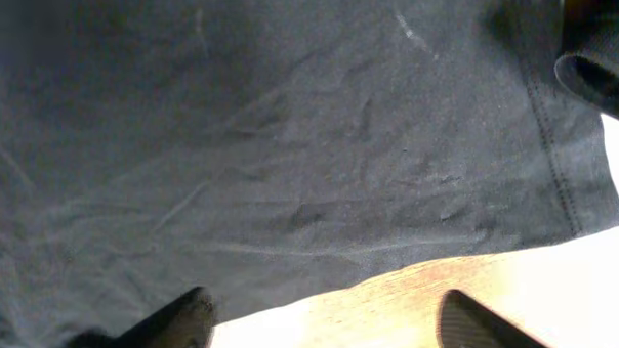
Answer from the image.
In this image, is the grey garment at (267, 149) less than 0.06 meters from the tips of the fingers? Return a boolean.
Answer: false
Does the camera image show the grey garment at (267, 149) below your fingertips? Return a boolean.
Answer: false
